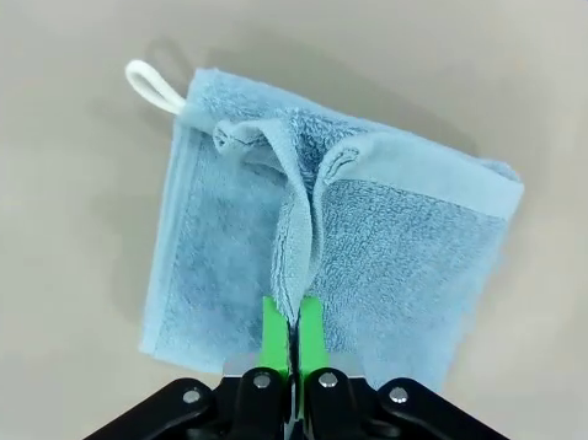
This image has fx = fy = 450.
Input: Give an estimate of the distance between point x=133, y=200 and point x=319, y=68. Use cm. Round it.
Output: 12cm
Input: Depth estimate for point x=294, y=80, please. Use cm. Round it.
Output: 21cm
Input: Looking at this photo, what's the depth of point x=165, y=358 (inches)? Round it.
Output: 8in
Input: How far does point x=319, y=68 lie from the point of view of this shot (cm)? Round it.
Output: 21cm
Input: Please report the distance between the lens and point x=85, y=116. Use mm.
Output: 203mm
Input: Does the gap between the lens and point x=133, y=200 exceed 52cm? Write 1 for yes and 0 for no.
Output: 0
